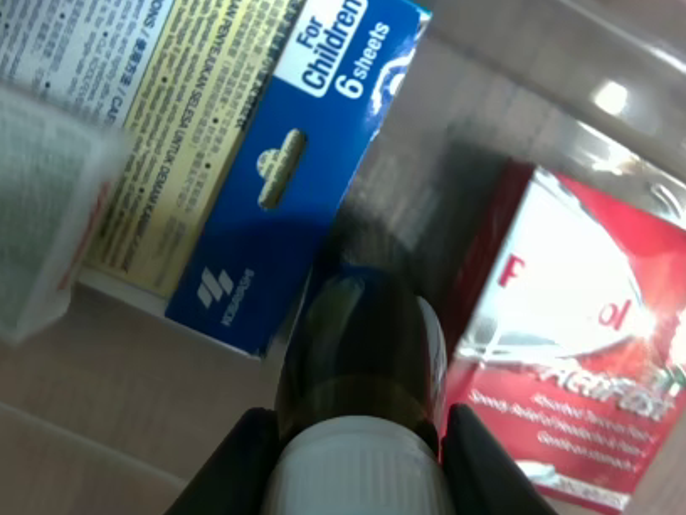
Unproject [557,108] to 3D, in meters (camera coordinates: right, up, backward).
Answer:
(0.066, 0.046, -0.166)

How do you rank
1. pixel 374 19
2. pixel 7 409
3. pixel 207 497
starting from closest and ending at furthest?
pixel 207 497, pixel 374 19, pixel 7 409

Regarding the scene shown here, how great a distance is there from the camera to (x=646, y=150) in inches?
6.66

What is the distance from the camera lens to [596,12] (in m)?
0.159

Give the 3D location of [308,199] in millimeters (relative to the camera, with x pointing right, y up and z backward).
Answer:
(-9, 15, -141)

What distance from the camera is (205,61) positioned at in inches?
5.14

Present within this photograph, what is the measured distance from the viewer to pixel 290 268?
0.475 feet

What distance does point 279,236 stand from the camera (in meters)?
0.143

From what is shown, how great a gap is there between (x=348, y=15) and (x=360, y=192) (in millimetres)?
56

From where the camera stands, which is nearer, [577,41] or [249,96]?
[249,96]

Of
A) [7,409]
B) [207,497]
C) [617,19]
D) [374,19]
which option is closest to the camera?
[207,497]

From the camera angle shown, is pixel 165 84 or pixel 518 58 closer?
pixel 165 84

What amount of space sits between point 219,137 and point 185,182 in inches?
0.57

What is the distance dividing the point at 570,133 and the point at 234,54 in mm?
104

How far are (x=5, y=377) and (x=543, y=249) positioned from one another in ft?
0.586

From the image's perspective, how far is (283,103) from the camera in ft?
0.441

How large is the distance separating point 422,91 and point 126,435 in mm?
153

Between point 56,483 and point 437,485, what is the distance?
17.8cm

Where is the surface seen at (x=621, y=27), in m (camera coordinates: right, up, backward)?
(0.083, 0.069, -0.160)

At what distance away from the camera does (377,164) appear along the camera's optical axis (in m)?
0.169

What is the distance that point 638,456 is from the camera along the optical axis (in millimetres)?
152

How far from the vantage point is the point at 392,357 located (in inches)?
3.68

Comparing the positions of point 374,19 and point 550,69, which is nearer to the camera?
point 374,19
